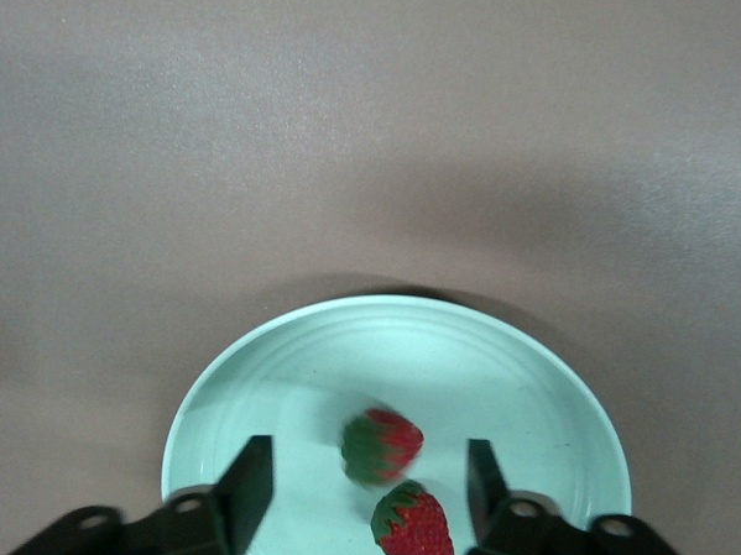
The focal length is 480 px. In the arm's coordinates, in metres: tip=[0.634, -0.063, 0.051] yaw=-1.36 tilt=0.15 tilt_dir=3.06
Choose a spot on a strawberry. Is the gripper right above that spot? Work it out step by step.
Strawberry: pixel (408, 519)
Spot straight below the gripper: (380, 414)
Gap right in the picture ≈ 0.012 m
Gap up in the picture ≈ -0.040 m
Picture right, in the arm's axes = (cos(yaw), sin(yaw)) = (cos(-1.36), sin(-1.36)) = (0.209, -0.978)
Picture up, in the arm's axes = (-sin(yaw), cos(yaw)) = (0.978, 0.209)
Move = gap right · picture right + gap up · picture up = 0.012 · (0.209, -0.978) + (-0.040) · (0.978, 0.209) = (-0.037, -0.020) m
Target = tip + move = (0.634, -0.063) + (-0.037, -0.020) = (0.597, -0.083) m
Length of the move = √((-0.037)² + (-0.020)²) = 0.042 m
Lined up (within 0.02 m)? 0.042 ≥ 0.02, so no
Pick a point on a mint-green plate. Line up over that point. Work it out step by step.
Mint-green plate: pixel (463, 373)
Spot straight below the gripper: (380, 414)
Gap right in the picture ≈ 0.036 m
Gap up in the picture ≈ 0.018 m
Picture right, in the arm's axes = (cos(yaw), sin(yaw)) = (cos(-1.36), sin(-1.36)) = (0.209, -0.978)
Picture up, in the arm's axes = (-sin(yaw), cos(yaw)) = (0.978, 0.209)
Move = gap right · picture right + gap up · picture up = 0.036 · (0.209, -0.978) + 0.018 · (0.978, 0.209) = (0.025, -0.031) m
Target = tip + move = (0.634, -0.063) + (0.025, -0.031) = (0.659, -0.094) m
Length of the move = √(0.025² + (-0.031)²) = 0.040 m
Already lined up (within 0.02 m)? 0.040 ≥ 0.02, so no
